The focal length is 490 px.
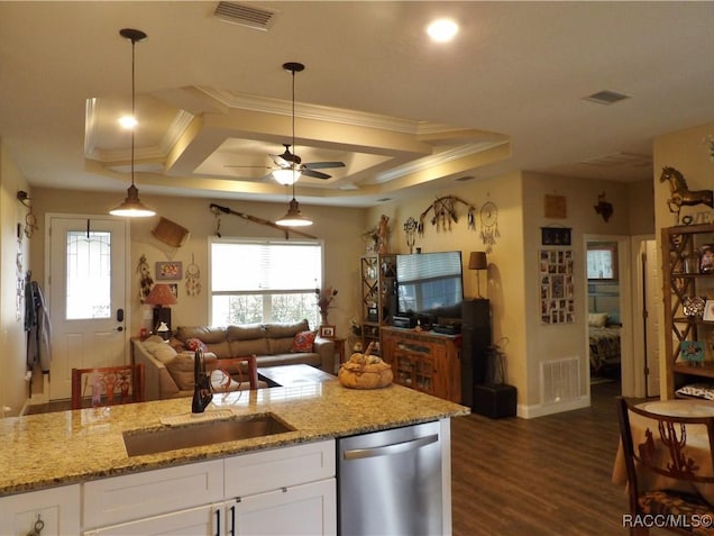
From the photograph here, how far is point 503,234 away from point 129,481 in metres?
4.66

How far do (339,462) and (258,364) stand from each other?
14.2 feet

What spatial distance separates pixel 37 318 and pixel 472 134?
5.11 meters

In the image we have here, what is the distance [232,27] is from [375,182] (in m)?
4.73

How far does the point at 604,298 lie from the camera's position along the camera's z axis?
8.60m

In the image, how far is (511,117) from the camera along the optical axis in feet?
11.8

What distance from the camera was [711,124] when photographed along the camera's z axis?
3750 millimetres

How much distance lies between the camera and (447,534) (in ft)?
7.74

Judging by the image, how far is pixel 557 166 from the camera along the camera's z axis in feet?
16.9

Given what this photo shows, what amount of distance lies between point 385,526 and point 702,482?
4.77 ft

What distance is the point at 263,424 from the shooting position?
2.40m

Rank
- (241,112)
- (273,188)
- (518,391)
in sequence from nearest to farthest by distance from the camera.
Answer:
(241,112)
(518,391)
(273,188)

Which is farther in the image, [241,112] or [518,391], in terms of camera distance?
[518,391]

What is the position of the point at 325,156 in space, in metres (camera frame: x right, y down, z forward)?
(-0.37, -1.30, 5.76)

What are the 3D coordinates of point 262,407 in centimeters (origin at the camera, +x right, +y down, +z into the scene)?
(-48, 70, 247)

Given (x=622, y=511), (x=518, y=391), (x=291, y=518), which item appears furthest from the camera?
(x=518, y=391)

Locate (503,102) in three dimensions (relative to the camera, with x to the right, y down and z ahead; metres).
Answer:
(0.98, -1.10, 3.29)

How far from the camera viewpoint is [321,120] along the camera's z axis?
4085 mm

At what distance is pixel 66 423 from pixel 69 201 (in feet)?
16.1

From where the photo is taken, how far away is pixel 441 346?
574 cm

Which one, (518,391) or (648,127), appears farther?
(518,391)

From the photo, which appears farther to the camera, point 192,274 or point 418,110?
point 192,274

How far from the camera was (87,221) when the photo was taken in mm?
6379
